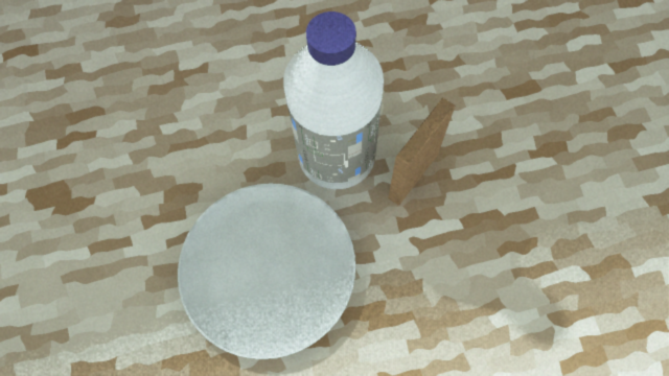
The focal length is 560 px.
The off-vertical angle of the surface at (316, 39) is 89°.
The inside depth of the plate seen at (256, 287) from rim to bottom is 0.009 m.
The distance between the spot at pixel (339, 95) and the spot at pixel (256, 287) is 0.179 m.
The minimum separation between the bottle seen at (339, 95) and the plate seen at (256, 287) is 0.013 m.
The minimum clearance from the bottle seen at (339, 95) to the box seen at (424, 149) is 0.027 m.
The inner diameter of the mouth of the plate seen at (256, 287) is 0.139 m.
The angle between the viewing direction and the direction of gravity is 21°.
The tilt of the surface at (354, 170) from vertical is 0°.
